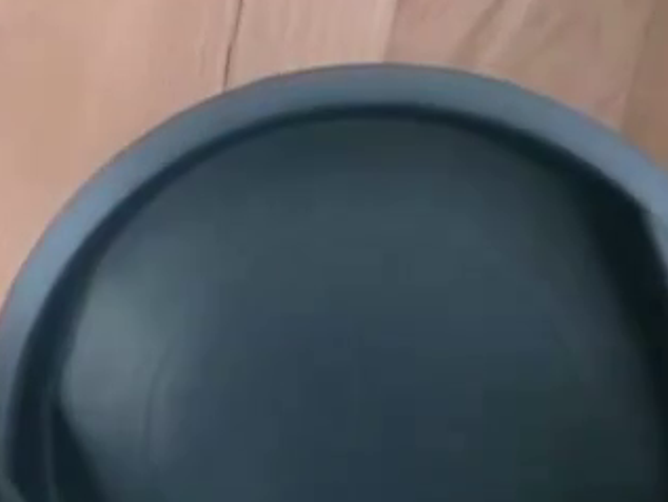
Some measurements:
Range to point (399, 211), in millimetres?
Roughly 56 millimetres from the viewpoint.
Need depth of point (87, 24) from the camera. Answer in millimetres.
About 126 millimetres from the camera.
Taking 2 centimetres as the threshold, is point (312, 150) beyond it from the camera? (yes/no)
Yes.
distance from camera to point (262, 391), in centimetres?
That's 5.7 centimetres.
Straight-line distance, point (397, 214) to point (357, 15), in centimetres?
approx 8.1 centimetres
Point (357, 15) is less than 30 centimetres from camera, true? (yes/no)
Yes.
